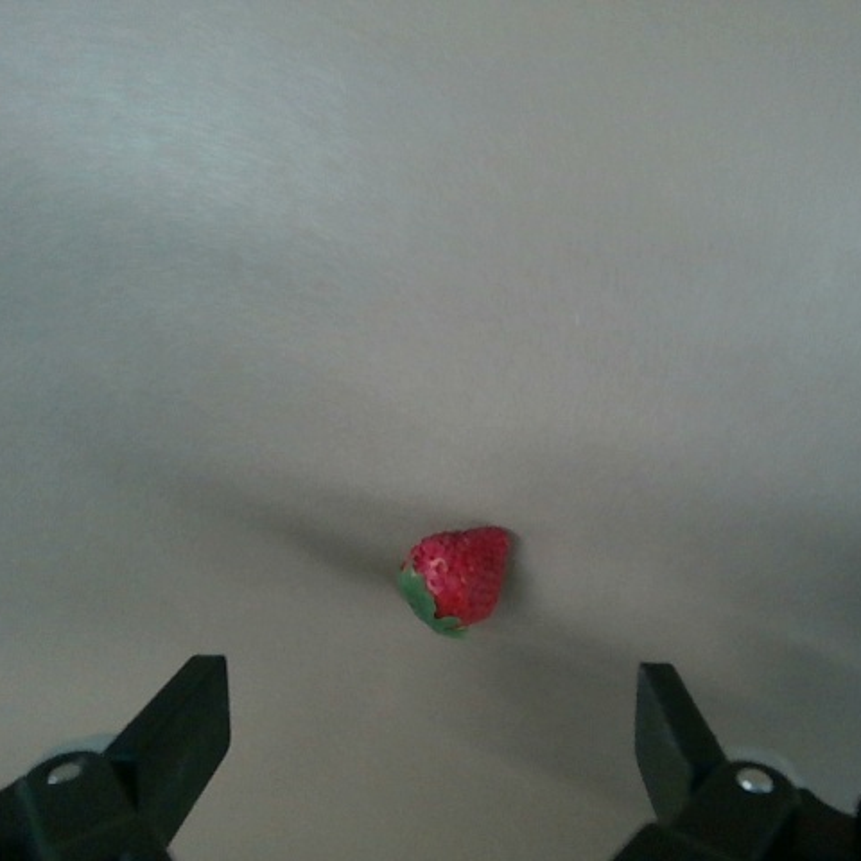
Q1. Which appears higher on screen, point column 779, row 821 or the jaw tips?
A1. the jaw tips

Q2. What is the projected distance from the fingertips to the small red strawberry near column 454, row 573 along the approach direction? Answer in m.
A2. 0.043 m

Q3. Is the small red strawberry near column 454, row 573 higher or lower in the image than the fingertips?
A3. higher

